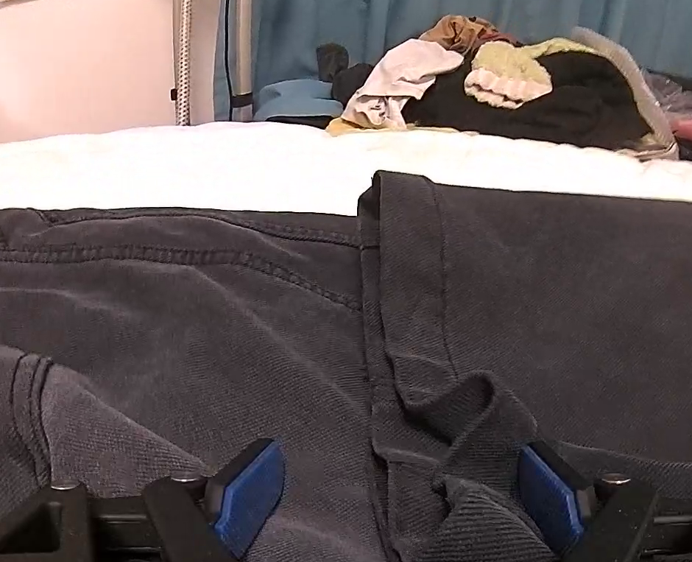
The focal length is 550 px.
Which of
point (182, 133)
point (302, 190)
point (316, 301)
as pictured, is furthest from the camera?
point (182, 133)

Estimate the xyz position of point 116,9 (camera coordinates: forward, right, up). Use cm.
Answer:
(129.6, -63.8, 74.3)

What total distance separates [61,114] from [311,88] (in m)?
0.77

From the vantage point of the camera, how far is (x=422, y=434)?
16.1 cm

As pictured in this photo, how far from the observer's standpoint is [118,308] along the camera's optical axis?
8.25 inches

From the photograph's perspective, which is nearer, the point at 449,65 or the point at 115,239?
the point at 115,239

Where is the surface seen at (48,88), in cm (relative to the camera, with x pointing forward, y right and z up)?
(138.2, -87.5, 56.9)

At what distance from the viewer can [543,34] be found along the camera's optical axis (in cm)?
135.1

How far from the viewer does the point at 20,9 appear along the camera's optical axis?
125.9cm

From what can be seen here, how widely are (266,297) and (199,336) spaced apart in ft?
0.11

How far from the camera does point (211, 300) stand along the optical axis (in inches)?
8.28

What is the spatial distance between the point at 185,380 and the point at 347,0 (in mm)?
1346

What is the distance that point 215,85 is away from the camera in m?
1.17

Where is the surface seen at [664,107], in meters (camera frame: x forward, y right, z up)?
(1.261, 0.837, 0.482)

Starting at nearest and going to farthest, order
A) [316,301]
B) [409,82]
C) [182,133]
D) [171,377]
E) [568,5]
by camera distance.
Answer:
1. [171,377]
2. [316,301]
3. [182,133]
4. [409,82]
5. [568,5]

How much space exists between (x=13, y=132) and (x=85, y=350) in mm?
1620

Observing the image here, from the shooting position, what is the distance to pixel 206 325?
0.658ft

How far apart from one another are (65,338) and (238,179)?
0.667 feet

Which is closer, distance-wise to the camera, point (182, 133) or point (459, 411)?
point (459, 411)

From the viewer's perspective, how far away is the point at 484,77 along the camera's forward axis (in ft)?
3.30

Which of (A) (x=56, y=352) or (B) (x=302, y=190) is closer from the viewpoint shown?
(A) (x=56, y=352)

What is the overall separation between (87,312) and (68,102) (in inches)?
58.88

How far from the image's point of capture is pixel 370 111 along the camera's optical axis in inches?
41.02
